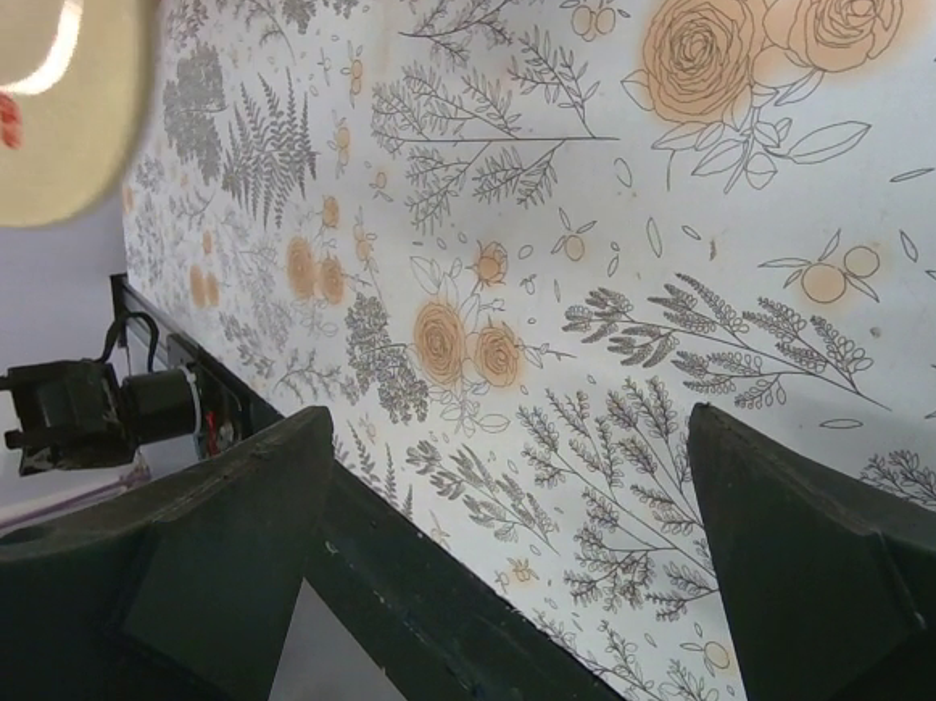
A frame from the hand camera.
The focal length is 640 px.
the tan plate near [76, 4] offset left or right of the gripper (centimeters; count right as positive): -8
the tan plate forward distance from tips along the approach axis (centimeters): 4
